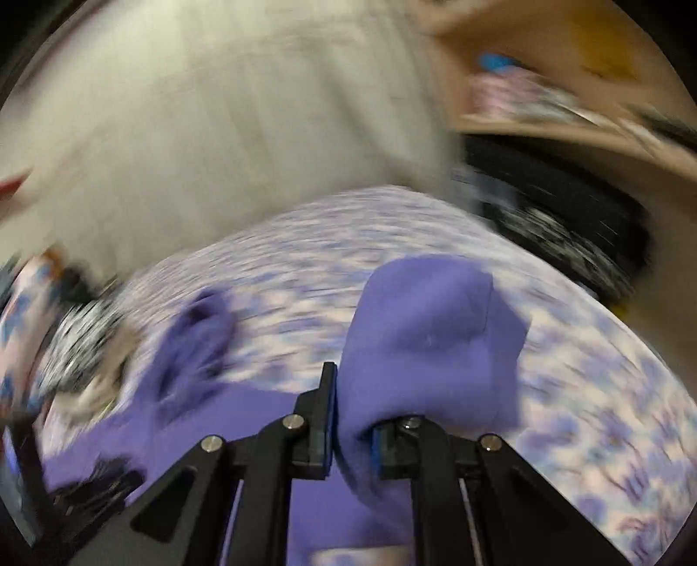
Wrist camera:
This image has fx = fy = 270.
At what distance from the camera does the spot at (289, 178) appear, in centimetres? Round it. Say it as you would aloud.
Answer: one hundred thirteen centimetres
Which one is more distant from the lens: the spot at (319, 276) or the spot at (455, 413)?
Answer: the spot at (319, 276)
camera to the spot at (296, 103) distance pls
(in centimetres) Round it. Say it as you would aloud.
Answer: ninety-three centimetres
